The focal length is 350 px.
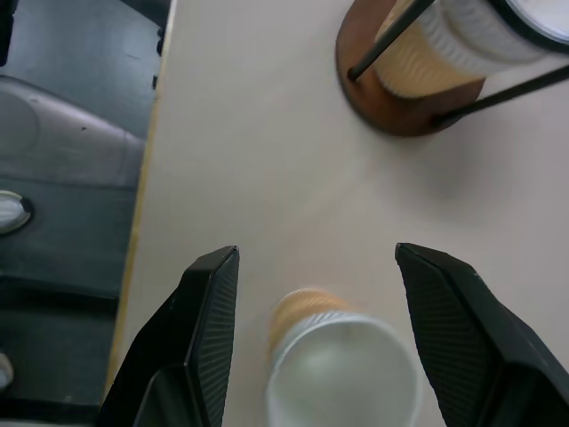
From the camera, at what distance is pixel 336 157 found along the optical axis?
0.785 feet

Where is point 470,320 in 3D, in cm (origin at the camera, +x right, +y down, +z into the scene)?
(3.6, 2.0, 6.5)

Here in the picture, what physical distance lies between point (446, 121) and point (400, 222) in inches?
2.94

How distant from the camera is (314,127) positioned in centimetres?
23.6

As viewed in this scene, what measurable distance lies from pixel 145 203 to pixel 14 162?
21.5cm

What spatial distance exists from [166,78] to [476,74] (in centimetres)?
17.4

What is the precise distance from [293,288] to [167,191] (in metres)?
0.106

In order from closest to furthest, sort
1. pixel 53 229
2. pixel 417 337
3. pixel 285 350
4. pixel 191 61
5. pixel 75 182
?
pixel 417 337 < pixel 285 350 < pixel 191 61 < pixel 75 182 < pixel 53 229

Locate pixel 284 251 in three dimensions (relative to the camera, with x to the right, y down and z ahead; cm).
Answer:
(0.3, 2.5, 23.8)

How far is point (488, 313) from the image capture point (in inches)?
2.57

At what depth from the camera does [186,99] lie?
22.2cm

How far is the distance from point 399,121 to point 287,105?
77 mm

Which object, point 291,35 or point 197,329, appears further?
point 291,35

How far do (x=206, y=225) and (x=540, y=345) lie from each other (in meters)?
0.196

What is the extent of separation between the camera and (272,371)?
0.155m

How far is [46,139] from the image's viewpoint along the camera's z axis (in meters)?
0.357

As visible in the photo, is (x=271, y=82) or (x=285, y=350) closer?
(x=285, y=350)

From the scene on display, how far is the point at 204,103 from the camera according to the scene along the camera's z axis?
0.224 metres

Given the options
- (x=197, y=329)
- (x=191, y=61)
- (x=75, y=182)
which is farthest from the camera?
(x=75, y=182)

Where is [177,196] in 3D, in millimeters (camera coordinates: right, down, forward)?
(-67, -12, 227)

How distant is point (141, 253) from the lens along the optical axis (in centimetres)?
22.7

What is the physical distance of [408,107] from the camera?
0.239 m
